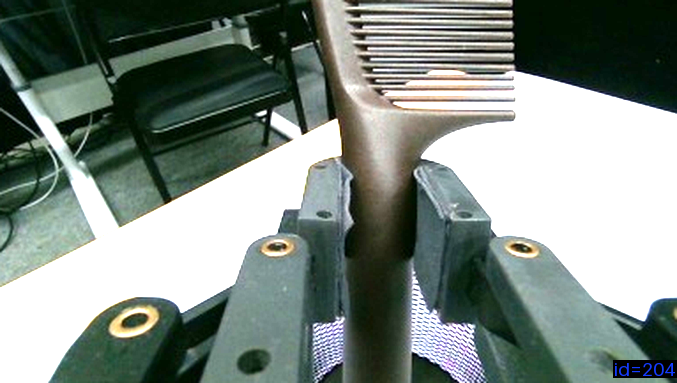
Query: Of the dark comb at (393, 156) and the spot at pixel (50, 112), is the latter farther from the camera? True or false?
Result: True
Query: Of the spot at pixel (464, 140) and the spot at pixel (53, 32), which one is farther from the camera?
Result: The spot at pixel (53, 32)
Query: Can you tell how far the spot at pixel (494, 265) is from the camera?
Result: 2.8 inches
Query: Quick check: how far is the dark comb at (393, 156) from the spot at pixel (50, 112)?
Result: 59.0 inches
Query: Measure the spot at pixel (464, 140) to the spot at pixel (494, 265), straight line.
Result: 11.5 inches
